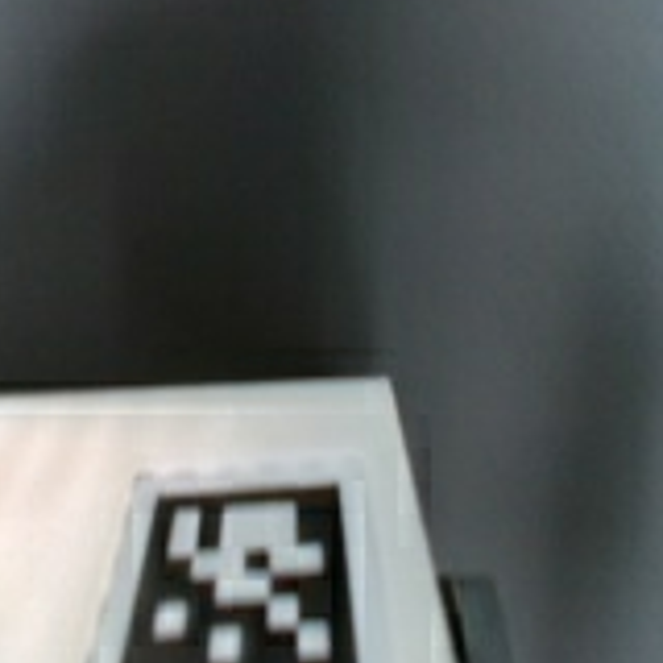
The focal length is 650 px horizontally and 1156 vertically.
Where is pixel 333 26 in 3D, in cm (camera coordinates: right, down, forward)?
(0.0, -3.4, 12.7)

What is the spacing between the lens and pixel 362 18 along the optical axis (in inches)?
5.00

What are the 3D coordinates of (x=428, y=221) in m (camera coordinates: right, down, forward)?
(0.020, -0.013, 0.135)

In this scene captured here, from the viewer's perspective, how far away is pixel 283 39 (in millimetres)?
127

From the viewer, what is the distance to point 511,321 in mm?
140

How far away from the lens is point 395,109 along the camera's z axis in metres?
0.131

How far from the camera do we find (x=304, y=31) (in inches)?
4.99

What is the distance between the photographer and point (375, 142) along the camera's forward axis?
0.132 meters

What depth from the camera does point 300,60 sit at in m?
0.128

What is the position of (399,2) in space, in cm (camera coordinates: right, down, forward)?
(1.3, -3.6, 12.7)

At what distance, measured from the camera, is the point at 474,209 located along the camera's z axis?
136 millimetres

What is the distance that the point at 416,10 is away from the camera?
12.7 cm
